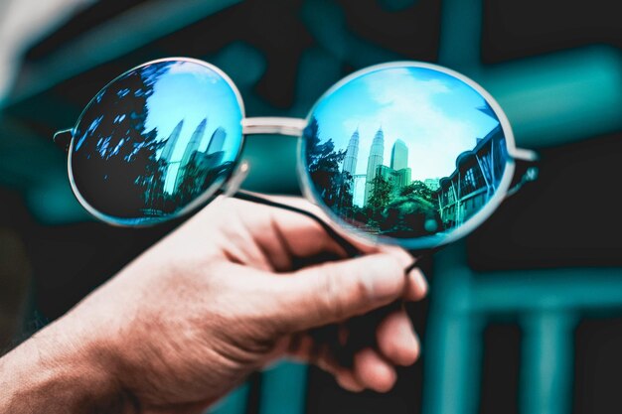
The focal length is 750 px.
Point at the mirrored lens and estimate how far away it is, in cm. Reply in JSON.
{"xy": [404, 154], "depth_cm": 19.2}
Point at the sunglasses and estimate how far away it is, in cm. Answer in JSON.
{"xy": [345, 149], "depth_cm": 19.6}
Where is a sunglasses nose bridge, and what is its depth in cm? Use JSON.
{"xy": [273, 125], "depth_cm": 20.6}
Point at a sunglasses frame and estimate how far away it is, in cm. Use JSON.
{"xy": [304, 177], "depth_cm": 20.6}
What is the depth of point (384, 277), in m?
0.197
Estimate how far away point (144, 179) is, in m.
0.201
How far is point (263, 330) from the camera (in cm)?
20.0
